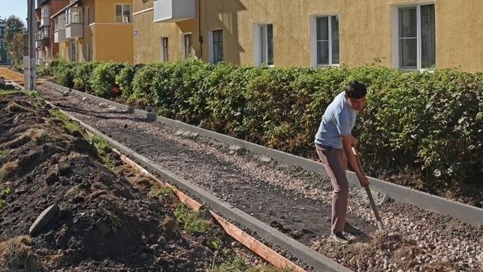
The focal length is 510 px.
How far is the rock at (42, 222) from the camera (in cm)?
482.8
